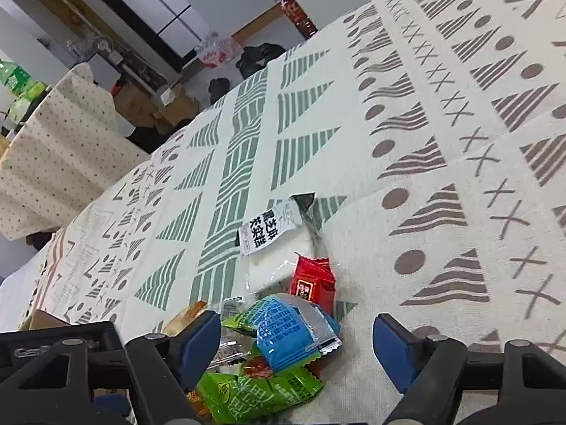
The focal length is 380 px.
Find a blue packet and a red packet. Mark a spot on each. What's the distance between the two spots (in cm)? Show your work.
Blue packet: pixel (289, 335), depth ≈ 16.8 cm
Red packet: pixel (310, 281), depth ≈ 19.3 cm
Difference across the image ≈ 2.4 cm
Depth difference = 19.3 − 16.8 = 2.5 cm
Straight-line distance = √(difference across the image² + depth difference²) = √(2.4² + 2.5²) = 3.5 cm
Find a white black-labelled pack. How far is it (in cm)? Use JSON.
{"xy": [269, 227], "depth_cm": 24.9}
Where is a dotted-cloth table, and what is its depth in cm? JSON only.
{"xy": [55, 157], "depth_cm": 83.5}
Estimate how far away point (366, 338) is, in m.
0.183
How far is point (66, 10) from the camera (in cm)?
243.9
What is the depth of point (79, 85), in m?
0.887
